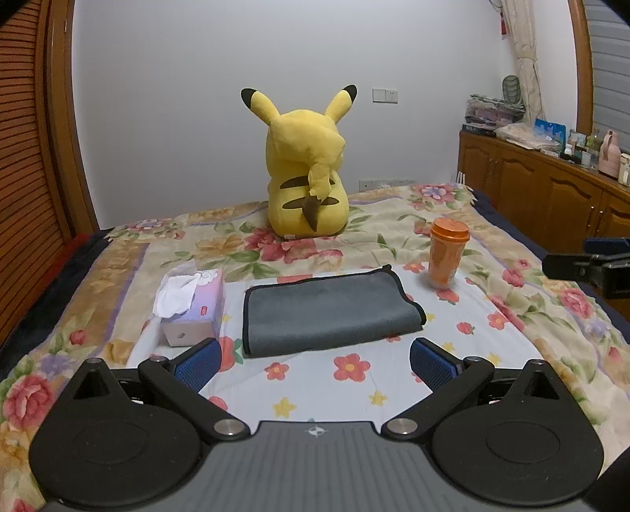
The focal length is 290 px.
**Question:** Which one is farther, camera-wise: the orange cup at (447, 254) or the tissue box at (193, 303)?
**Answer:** the orange cup

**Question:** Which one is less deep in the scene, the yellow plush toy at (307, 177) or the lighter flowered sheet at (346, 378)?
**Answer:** the lighter flowered sheet

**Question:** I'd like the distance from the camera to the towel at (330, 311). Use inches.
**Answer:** about 19.9 inches

